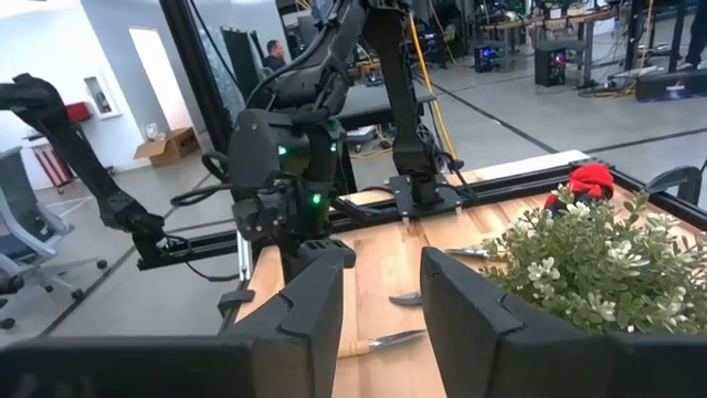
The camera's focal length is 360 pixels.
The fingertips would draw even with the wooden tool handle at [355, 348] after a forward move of 27cm.
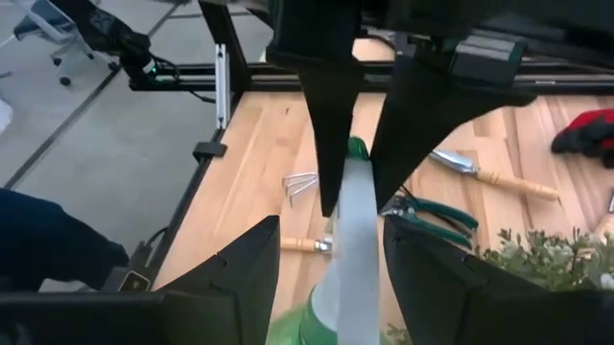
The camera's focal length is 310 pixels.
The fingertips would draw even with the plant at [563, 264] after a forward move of 6cm.
